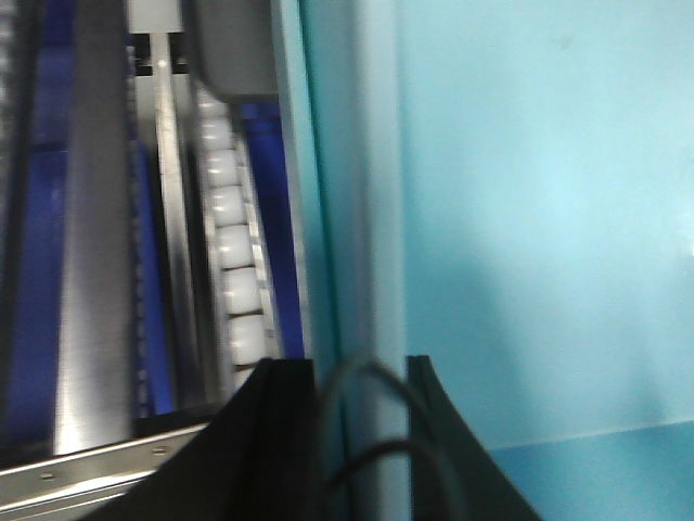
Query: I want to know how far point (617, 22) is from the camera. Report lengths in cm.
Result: around 20.4 centimetres
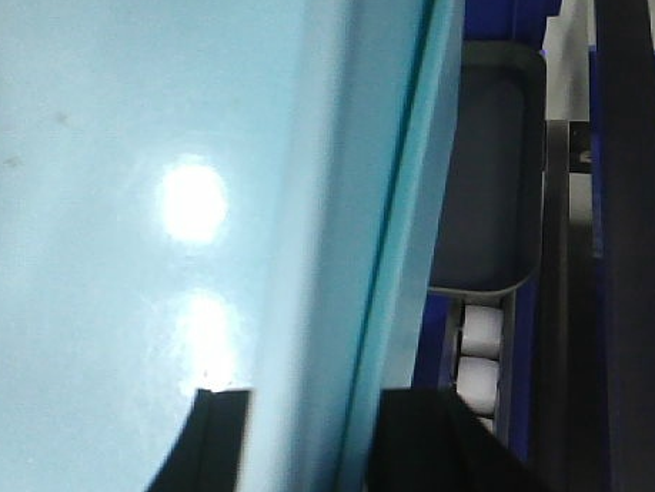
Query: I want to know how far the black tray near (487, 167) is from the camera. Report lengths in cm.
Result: around 50.1 centimetres
